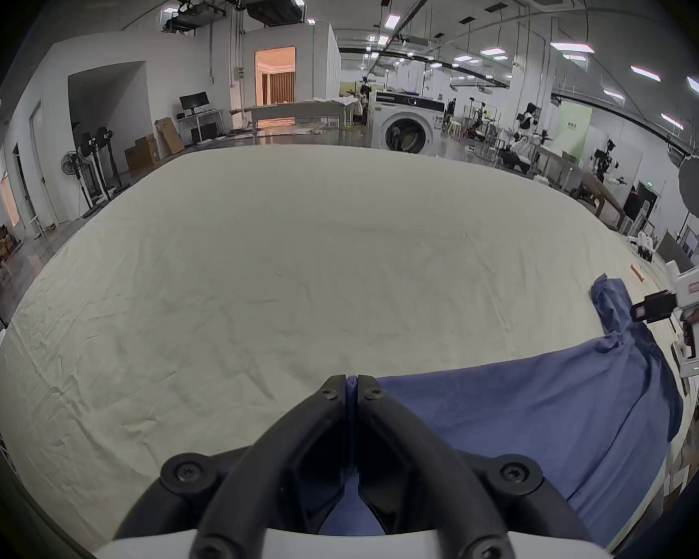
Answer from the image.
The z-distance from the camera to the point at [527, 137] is 3.14 metres.
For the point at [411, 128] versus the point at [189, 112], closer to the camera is the point at [411, 128].
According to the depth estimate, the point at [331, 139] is 3.94 metres from the camera.
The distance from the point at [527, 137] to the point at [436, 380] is 5.52 metres.
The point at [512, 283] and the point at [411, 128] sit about 1.93 metres from each other.
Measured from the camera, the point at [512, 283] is 0.27 metres away.
